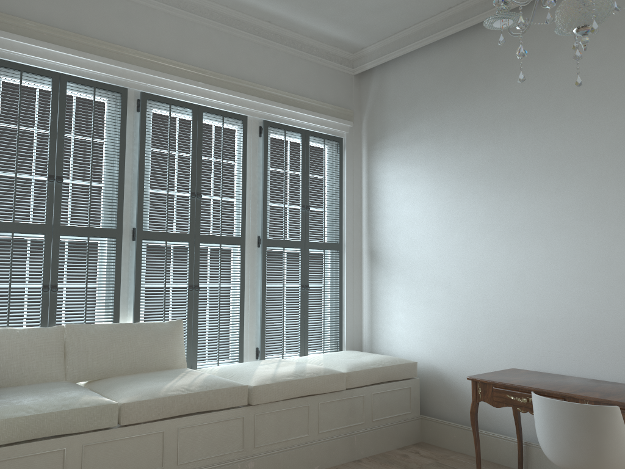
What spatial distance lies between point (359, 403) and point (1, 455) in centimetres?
224

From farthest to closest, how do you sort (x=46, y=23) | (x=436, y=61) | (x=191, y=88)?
(x=436, y=61) > (x=191, y=88) > (x=46, y=23)

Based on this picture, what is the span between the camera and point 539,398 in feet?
8.32

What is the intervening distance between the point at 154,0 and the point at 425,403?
12.0ft

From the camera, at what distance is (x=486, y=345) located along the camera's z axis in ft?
12.9

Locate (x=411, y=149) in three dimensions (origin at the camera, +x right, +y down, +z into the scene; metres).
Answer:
(0.84, -0.72, 4.59)

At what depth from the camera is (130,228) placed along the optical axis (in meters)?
3.69

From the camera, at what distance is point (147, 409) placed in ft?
9.38

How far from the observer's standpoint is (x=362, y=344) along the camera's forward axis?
4.91 m

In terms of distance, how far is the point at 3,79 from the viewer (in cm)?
327

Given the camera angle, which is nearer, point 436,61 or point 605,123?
point 605,123

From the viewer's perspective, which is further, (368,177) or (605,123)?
(368,177)

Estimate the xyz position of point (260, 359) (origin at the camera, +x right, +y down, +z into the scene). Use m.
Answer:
(-0.41, 0.97, 4.22)

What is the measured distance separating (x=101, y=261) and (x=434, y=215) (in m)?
2.52

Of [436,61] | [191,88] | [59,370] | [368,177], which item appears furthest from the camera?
[368,177]

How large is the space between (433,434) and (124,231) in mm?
2730

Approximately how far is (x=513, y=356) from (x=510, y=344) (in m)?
0.08

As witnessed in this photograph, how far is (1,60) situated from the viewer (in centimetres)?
320

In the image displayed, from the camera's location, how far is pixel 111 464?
8.98 feet

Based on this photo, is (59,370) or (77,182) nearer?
(59,370)

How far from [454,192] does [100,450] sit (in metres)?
3.00

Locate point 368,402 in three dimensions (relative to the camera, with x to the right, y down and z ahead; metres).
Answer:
(0.40, 1.20, 3.89)

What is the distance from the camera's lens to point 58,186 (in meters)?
3.36
